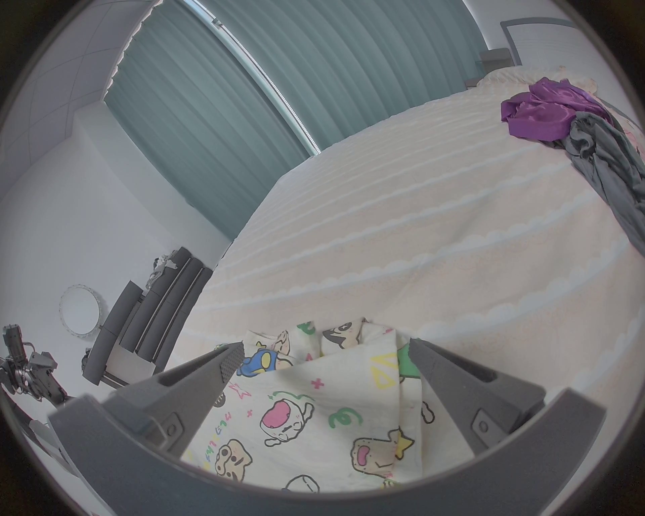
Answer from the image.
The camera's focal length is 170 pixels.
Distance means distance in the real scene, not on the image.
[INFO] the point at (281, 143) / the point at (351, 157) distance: 105 centimeters.
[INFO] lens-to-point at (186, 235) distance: 166 centimeters.
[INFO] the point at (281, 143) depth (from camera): 129 centimeters.
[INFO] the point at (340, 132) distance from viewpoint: 120 centimeters.
